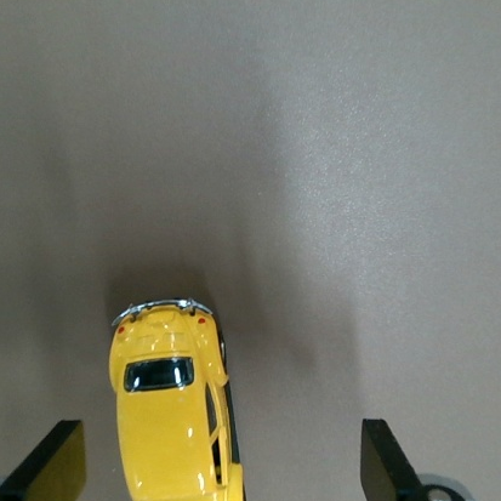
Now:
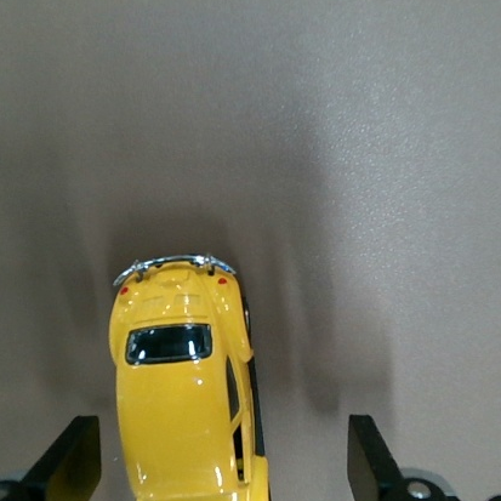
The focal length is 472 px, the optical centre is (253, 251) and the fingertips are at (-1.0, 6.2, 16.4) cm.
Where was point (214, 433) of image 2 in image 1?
[196, 446]
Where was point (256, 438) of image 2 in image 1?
[232, 448]
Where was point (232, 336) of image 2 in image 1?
[210, 365]
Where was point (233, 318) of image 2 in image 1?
[211, 350]
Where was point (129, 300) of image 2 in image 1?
[125, 337]
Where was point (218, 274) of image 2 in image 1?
[198, 315]
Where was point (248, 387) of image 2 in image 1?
[224, 406]
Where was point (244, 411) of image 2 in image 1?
[221, 427]
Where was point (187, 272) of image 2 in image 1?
[173, 313]
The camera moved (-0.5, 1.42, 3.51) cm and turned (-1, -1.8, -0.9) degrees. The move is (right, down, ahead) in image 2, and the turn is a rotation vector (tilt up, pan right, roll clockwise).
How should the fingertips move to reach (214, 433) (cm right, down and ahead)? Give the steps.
In image 1: (196, 446)
Lens distortion: small
With the camera's turn undone = (196, 446) rotated by (1, 1.8, 0.9) degrees = (208, 435)
Shift in x = 208 − 214 = -6 px, too small to triangulate
Estimated depth ≈ 14.0 cm
Right of the camera = (x − centre x) × depth ÷ focal length = (214 − 253) × 14.0 ÷ 472 = -1.2 cm
Down from the camera = (y − centre y) × depth ÷ focal length = (433 − 251) × 14.0 ÷ 472 = 5.4 cm
From the fingertips = (right, down, depth) − fingertips = (-1.2, 5.4, 14.0) − (-1.0, 6.2, 16.4) = (-0.2, -0.8, -2.4) cm
Is that point where the fingertips would close? yes
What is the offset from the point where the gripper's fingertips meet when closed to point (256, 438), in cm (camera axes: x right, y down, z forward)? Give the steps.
In image 1: (232, 448)
Lens distortion: small
With the camera's turn undone = (232, 448) rotated by (1, 1.8, 0.9) degrees = (244, 438)
Shift in x = 244 − 256 = -12 px
Pixels from centre = 244 − 253 = -9 px
Depth = (focal length × move right − pixels from centre × move ahead) ÷ shift = (472 × (-0.5) − (-9) × 3.51) ÷ (-12) = (-236 − (-31.59)) ÷ (-12) = -204.41 ÷ (-12) = 17.0 cm
Right of the camera = (x − centre x) × depth ÷ focal length = (256 − 253) × 17.0 ÷ 472 = 0.1 cm
Down from the camera = (y − centre y) × depth ÷ focal length = (438 − 251) × 17.0 ÷ 472 = 6.7 cm
From the fingertips = (right, down, depth) − fingertips = (0.1, 6.7, 17.0) − (-1.0, 6.2, 16.4) = (1.1, 0.5, 0.6) cm
Is that point where the fingertips would close? maybe
